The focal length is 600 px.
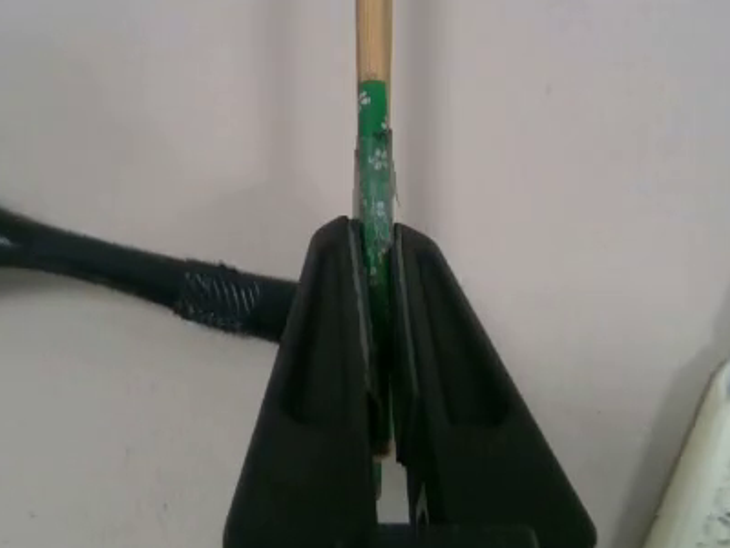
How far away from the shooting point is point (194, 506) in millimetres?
174

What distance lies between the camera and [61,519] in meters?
0.165

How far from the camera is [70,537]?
0.537 ft

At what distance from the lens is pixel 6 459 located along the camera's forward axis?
168 mm

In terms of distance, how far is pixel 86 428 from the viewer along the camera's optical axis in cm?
17.6

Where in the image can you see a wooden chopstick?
[373, 22]

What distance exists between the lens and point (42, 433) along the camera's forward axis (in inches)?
6.79

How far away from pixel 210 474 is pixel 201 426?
0.047 ft

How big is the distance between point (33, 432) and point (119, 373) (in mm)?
29

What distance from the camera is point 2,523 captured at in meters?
0.162

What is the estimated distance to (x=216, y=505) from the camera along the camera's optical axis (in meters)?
0.175

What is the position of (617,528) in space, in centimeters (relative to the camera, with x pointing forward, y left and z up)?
(18.3, -7.4, -7.5)

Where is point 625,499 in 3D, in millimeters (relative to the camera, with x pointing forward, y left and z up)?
(179, -74, -65)
